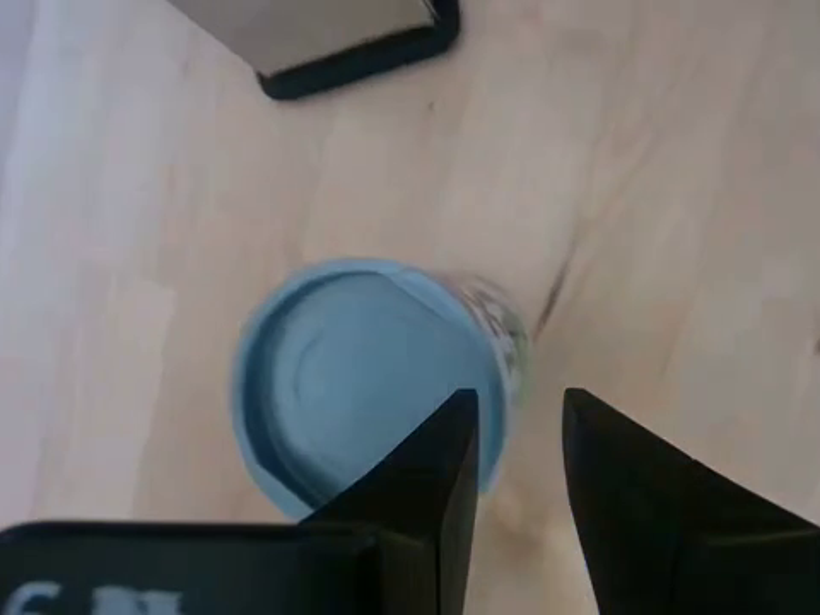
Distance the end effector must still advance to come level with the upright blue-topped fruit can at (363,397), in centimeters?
1.3 centimeters
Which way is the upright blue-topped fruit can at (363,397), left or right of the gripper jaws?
left
